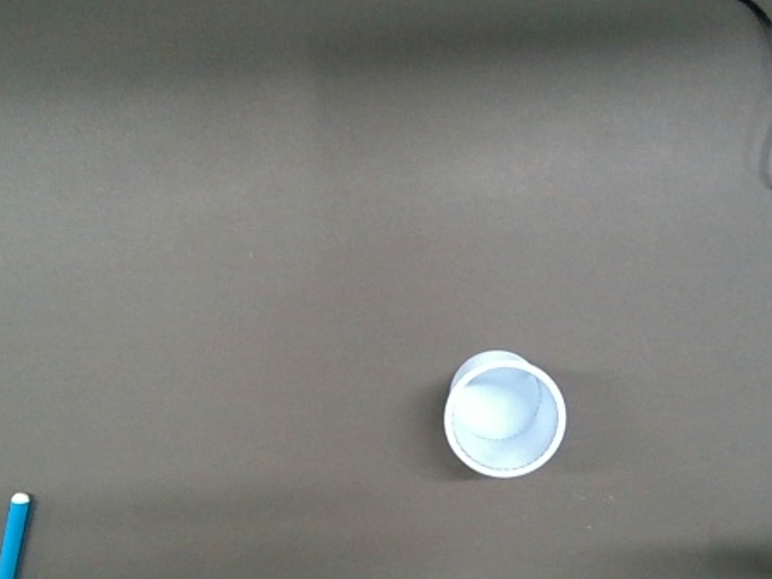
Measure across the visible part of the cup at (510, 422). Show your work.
Real size: about 9.5 cm
Opposite edges: (451, 384), (555, 450)
Size in the image = sqrt((555 - 451)^2 + (450 - 384)^2) = 123 px
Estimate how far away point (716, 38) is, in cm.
53.3
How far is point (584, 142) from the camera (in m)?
0.551
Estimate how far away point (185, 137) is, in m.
0.569
